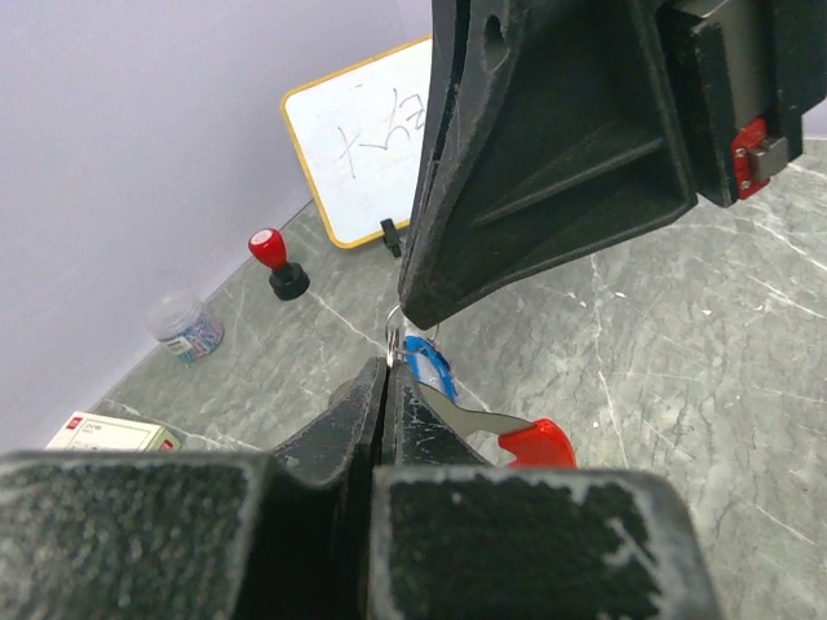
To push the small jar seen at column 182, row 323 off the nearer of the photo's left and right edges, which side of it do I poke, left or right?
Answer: Right
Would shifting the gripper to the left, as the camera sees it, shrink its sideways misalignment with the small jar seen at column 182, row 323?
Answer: Yes
